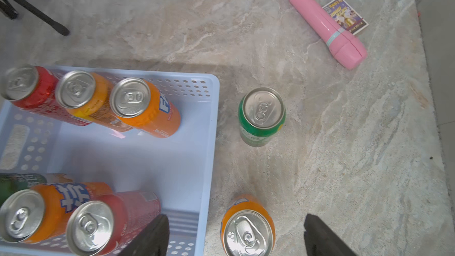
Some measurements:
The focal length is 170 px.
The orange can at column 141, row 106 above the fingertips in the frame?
Yes.

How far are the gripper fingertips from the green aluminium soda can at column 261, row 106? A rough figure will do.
Something like 15cm.

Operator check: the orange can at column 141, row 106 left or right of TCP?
I'd say left.

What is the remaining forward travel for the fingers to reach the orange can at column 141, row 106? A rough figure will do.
I'd say 15cm.

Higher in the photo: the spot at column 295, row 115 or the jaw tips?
The spot at column 295, row 115 is higher in the photo.

